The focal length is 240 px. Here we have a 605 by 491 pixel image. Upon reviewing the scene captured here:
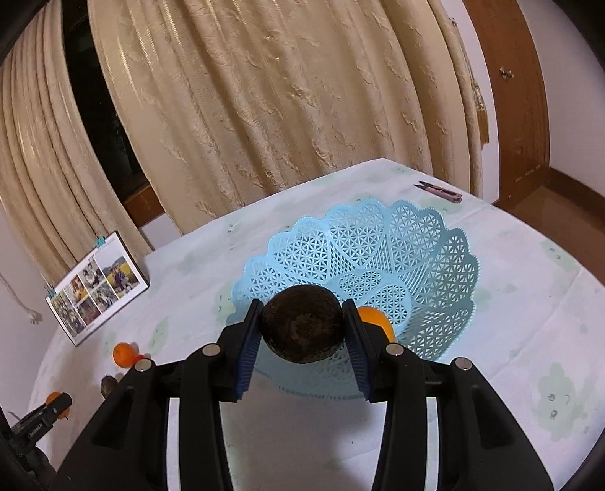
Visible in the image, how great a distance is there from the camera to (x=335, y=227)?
277 millimetres

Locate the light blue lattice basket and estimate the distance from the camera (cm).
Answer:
[418,241], 21.8 cm

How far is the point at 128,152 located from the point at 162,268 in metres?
0.725

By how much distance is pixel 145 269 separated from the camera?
1.537 ft

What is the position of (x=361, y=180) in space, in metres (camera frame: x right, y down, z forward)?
(0.120, -0.131, 0.452)

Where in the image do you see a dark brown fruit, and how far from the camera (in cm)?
[302, 329], 10.0 cm

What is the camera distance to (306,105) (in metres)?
0.559

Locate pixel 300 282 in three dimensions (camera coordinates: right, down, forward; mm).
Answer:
(-3, 41, 259)

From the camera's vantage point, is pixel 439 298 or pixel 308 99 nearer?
pixel 439 298

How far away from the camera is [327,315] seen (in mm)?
104

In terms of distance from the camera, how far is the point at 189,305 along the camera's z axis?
31.8 centimetres

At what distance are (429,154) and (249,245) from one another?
71.6 cm

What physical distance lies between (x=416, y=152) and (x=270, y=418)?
0.855 meters

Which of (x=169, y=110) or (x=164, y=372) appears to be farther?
(x=169, y=110)

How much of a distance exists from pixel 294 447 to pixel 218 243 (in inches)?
15.33

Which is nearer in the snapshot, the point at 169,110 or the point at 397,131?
the point at 169,110

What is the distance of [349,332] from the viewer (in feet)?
0.326

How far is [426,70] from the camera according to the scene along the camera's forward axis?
1.839 feet

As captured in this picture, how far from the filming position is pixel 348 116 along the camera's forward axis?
2.265 ft

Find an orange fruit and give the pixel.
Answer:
[374, 320]
